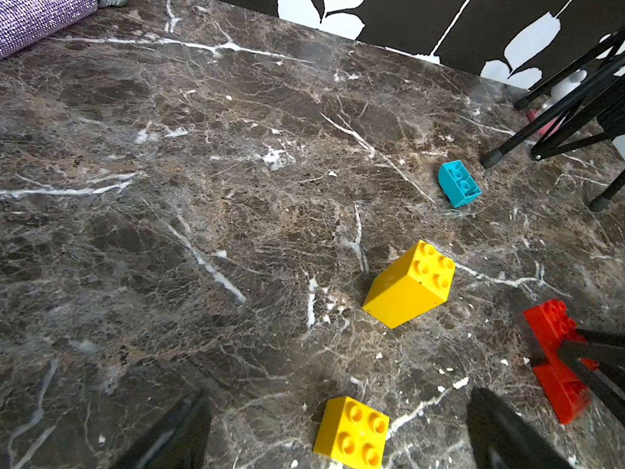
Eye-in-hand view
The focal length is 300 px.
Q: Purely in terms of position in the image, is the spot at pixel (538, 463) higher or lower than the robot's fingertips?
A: lower
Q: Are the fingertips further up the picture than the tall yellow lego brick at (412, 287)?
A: no
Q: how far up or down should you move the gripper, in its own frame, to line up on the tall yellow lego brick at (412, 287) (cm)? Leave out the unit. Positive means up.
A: -4.0
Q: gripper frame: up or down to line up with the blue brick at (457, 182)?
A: down
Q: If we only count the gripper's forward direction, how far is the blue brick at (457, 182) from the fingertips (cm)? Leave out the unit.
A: 28.9
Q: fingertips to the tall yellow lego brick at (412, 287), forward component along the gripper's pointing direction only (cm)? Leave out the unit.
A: 10.8
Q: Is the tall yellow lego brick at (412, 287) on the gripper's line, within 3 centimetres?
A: no
